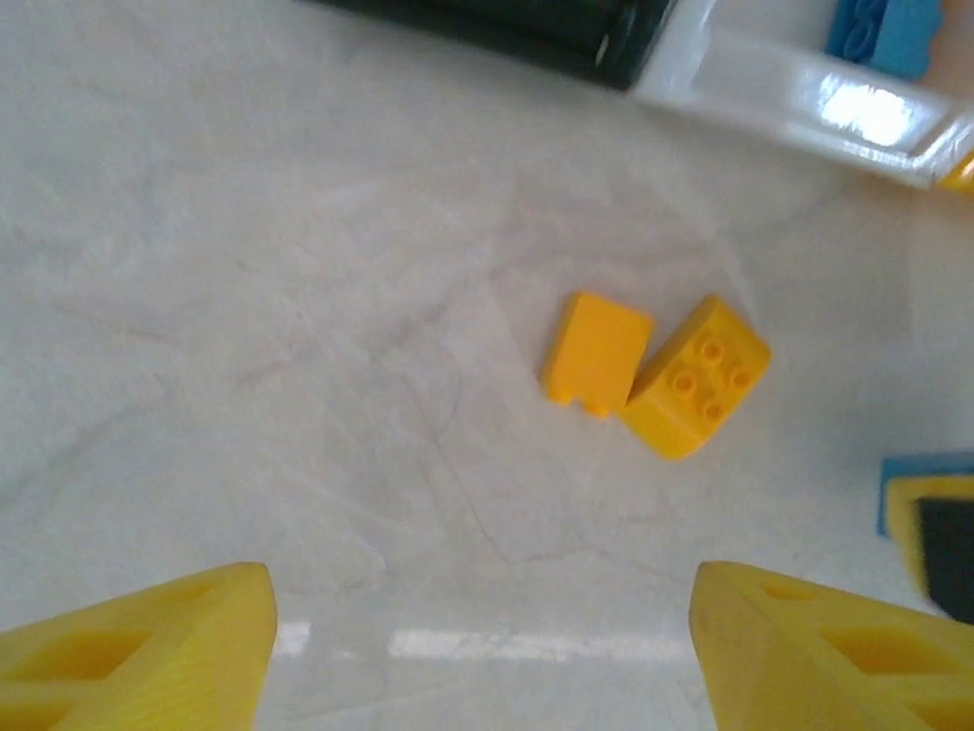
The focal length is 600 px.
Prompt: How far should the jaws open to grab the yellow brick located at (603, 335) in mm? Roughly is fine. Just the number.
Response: 32

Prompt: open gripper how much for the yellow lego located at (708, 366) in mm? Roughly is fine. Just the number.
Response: 35

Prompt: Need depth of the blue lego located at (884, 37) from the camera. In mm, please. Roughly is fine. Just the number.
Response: 212

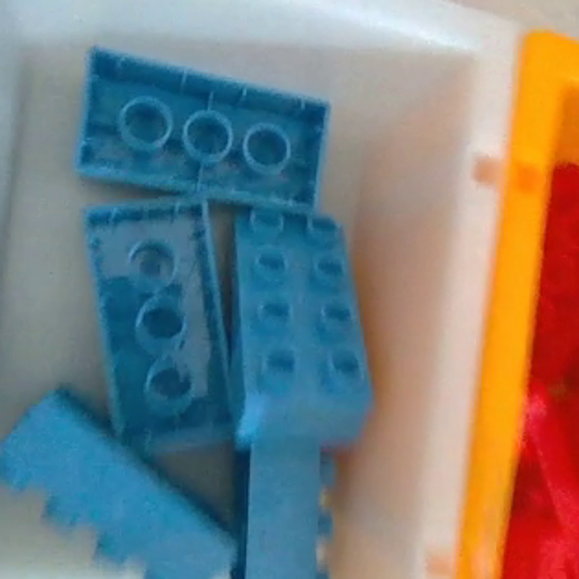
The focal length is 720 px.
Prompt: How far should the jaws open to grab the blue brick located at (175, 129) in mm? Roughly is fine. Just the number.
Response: 30

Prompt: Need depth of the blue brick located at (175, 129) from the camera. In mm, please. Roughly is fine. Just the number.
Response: 191

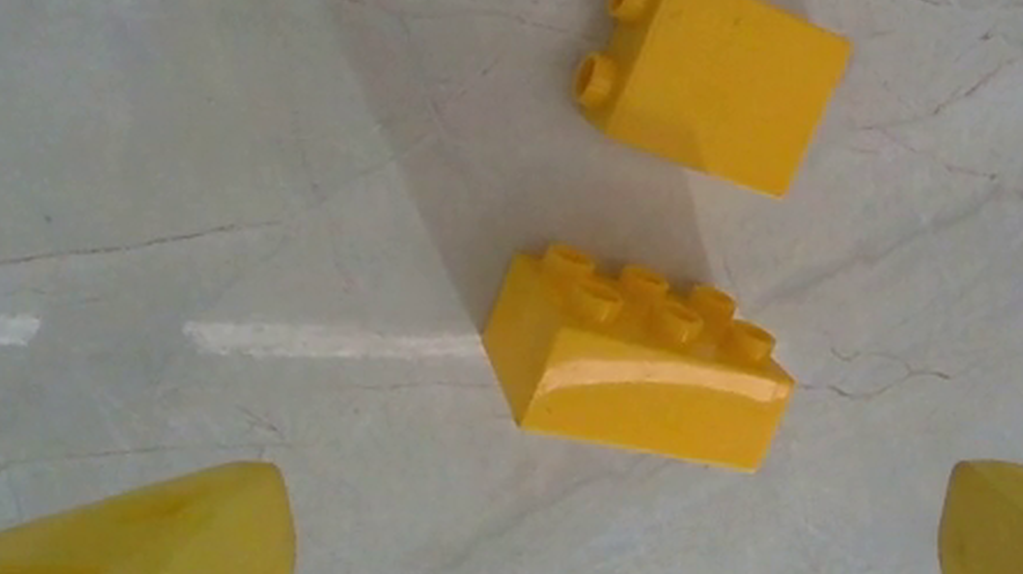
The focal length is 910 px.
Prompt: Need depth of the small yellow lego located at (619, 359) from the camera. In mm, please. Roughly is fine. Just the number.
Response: 149

